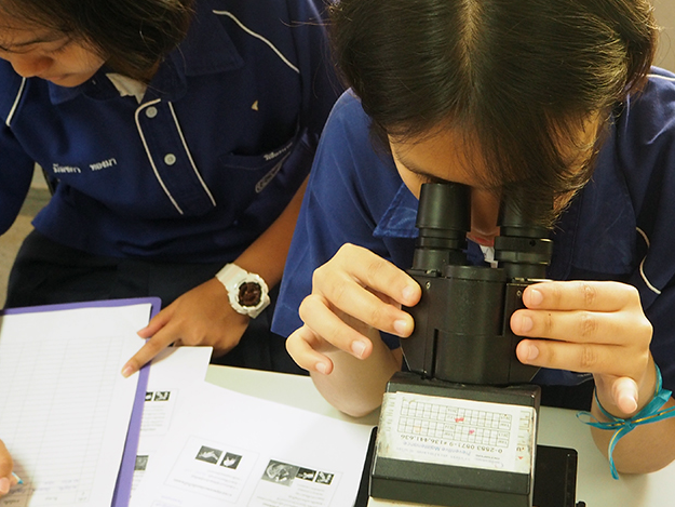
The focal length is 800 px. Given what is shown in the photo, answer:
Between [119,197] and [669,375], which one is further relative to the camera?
[119,197]

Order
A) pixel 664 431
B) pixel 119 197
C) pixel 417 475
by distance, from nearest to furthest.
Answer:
pixel 417 475, pixel 664 431, pixel 119 197

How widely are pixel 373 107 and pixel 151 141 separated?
66 cm

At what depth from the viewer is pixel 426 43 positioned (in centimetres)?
68

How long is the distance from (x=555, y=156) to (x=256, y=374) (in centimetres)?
61

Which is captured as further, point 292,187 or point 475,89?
point 292,187

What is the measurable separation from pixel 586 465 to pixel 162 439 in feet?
1.82

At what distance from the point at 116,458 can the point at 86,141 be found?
53cm

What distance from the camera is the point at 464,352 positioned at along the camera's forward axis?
0.66 metres

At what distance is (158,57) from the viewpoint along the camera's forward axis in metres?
1.18

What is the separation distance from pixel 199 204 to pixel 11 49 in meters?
0.44

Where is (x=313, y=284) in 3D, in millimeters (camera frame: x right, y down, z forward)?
(-25, 35, 890)

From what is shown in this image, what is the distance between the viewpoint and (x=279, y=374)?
115 cm

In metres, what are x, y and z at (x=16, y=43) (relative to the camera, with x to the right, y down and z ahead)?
(-0.39, -0.26, 1.05)

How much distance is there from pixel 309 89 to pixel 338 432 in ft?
1.99

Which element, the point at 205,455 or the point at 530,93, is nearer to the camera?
the point at 530,93

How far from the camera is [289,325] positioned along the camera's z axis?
3.75ft

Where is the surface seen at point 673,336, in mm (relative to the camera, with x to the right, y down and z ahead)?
(416, 103, 954)

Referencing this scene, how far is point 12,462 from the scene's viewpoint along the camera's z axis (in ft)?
3.61

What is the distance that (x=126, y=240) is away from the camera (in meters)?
1.51

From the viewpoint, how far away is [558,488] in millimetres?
826

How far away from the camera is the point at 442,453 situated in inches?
24.6

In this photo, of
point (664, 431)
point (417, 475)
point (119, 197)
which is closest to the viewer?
point (417, 475)
